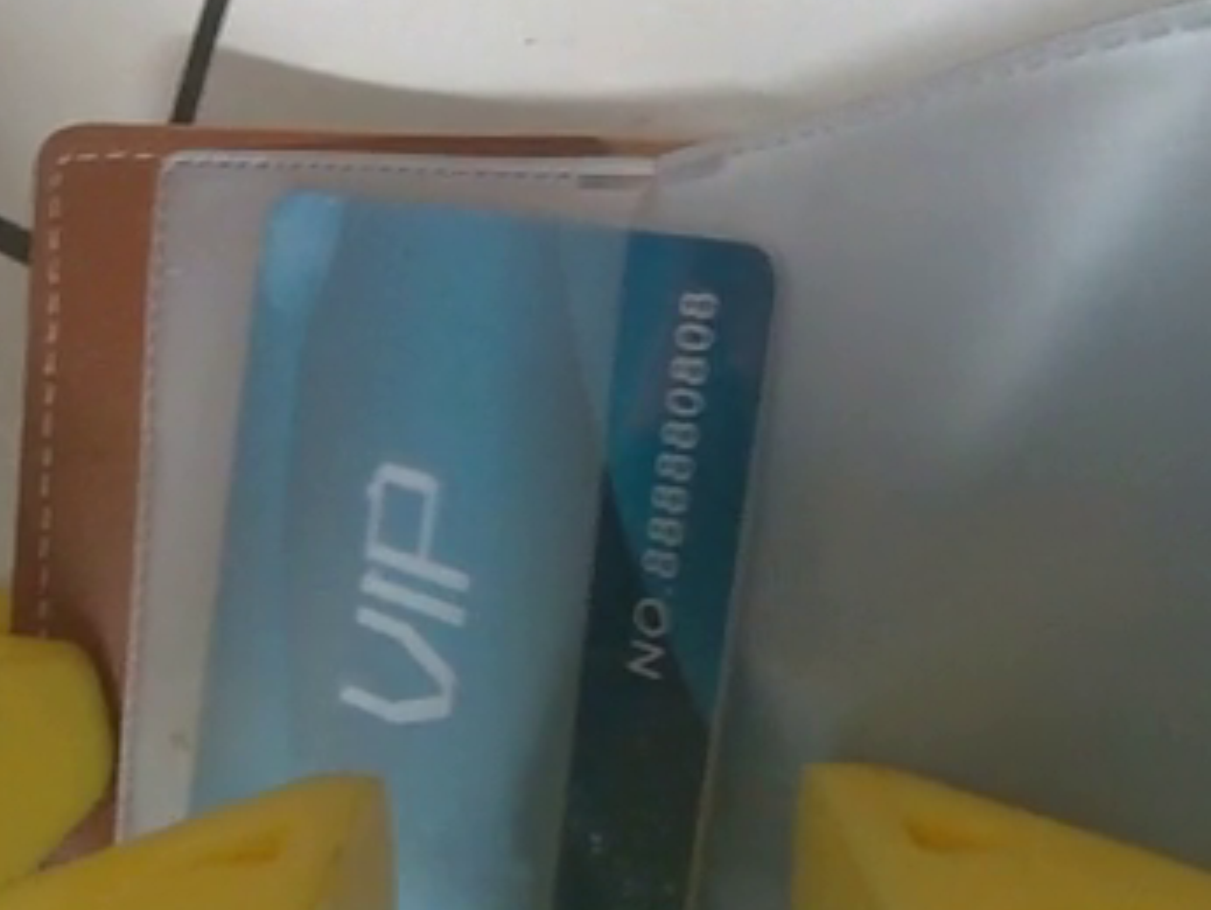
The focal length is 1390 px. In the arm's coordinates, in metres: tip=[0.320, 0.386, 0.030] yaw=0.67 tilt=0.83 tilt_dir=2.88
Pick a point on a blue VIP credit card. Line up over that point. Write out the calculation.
Blue VIP credit card: at (491, 456)
Where the gripper would land: (627, 830)
Error right in the picture ≈ -0.009 m
Error up in the picture ≈ 0.027 m
Picture right, in the arm's axes = (cos(yaw), sin(yaw)) = (cos(0.67), sin(0.67)) = (0.784, 0.621)
Picture up, in the arm's axes = (-sin(yaw), cos(yaw)) = (-0.621, 0.784)
Move = error right * picture right + error up * picture up = -0.009 * (0.784, 0.621) + 0.027 * (-0.621, 0.784) = (-0.024, 0.016) m
Goal = tip + move = (0.320, 0.386) + (-0.024, 0.016) = (0.296, 0.402) m
Length of the move = sqrt((-0.024)^2 + 0.016^2) = 0.029 m
Already lined up (within 0.02 m)? 0.029 >= 0.02, so no
